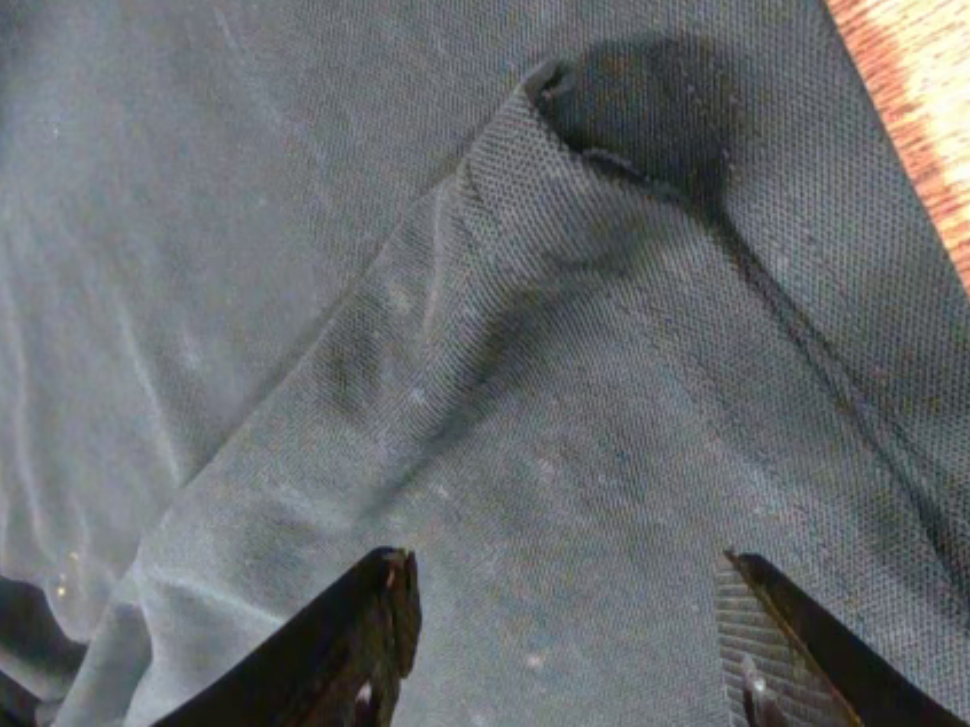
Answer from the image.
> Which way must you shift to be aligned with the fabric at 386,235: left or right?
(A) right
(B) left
(B) left
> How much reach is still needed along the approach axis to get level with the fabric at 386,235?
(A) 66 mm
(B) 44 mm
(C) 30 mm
(A) 66 mm
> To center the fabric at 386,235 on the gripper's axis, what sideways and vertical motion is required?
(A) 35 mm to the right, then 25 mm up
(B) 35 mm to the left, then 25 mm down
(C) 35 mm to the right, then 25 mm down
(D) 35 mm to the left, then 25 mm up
(D) 35 mm to the left, then 25 mm up
